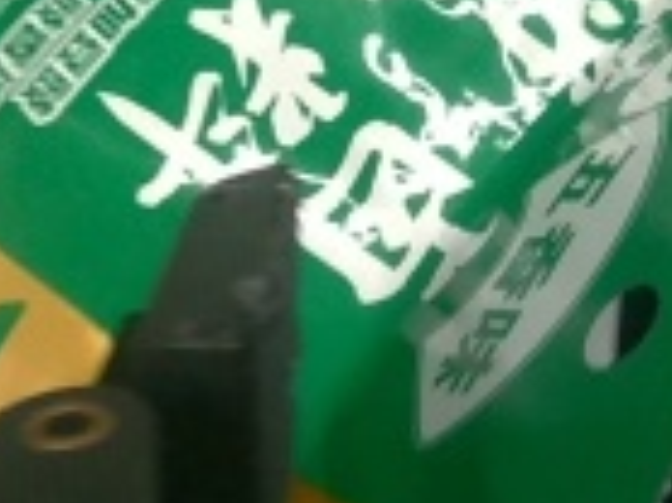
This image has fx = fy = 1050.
The distance from the camera to pixel (519,171) is 12 centimeters.
Straight-line distance, pixel (413,215) to pixel (645,128): 3 centimeters.
Pixel (229,321) has a depth from the camera of 8 centimeters.
Relative to the camera, pixel (645,128) sits at a depth of 12 centimeters.
Along the camera's viewing axis, pixel (461,311) is 12 centimeters out.
The 3D distance between pixel (461,311) and pixel (519,171) comes to 2 centimeters.
From where the picture was taken, pixel (413,215) is about 12 centimeters away.
